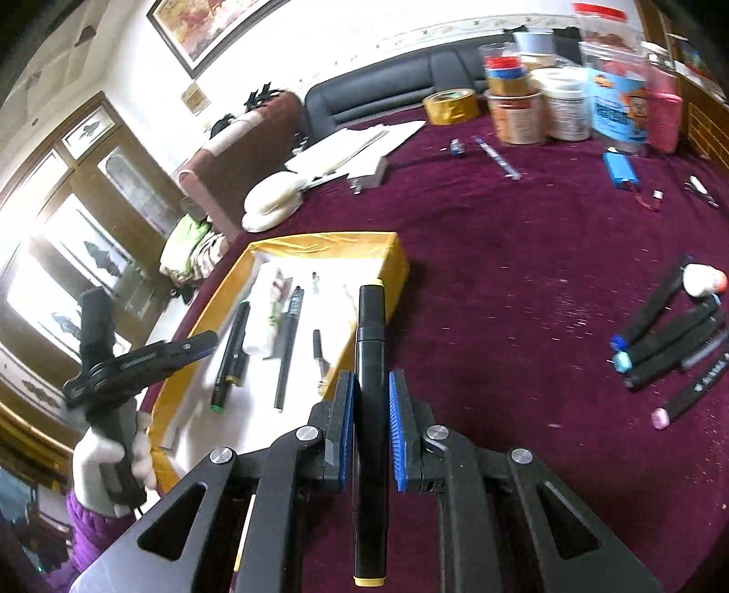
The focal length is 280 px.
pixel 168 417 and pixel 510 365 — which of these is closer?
pixel 510 365

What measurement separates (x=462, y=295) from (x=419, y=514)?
17.2cm

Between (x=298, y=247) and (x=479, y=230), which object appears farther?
(x=298, y=247)

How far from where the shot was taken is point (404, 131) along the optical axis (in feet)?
1.55

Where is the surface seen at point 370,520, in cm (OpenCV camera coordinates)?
(0.2, 8.0, 8.3)

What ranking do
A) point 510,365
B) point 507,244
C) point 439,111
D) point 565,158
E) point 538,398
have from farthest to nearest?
point 439,111, point 565,158, point 507,244, point 510,365, point 538,398

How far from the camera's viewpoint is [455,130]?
40.7 cm

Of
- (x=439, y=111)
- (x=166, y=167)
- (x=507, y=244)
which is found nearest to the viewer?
(x=507, y=244)

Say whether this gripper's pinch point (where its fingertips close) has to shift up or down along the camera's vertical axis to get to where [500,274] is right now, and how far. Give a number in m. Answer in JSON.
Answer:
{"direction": "up", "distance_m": 0.065}

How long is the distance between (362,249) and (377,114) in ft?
4.48

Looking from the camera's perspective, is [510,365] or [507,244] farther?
[507,244]

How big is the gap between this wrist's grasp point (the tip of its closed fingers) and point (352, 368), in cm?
6.4

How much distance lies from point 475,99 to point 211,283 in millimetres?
599

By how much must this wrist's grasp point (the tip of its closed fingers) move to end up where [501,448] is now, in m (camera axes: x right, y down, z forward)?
(0.086, 0.053, 0.019)

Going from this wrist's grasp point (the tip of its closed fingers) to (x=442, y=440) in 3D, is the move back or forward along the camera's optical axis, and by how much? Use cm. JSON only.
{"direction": "back", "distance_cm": 6.0}

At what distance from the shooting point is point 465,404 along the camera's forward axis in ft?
0.58

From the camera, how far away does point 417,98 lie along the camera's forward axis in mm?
1090

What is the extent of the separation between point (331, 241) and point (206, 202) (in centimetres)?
125.4

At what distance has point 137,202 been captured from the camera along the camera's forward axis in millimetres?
2024

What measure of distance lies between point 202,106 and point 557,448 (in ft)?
9.01

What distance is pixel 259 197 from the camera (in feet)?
1.45

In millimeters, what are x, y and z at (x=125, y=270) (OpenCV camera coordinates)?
(-2377, -371, 2002)

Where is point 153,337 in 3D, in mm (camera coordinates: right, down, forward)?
(-2107, 288, 2185)

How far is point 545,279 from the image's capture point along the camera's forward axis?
0.20 metres

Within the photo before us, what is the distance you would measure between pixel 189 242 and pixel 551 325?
7.181ft

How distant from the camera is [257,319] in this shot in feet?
0.88

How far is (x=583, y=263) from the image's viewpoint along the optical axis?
0.19m
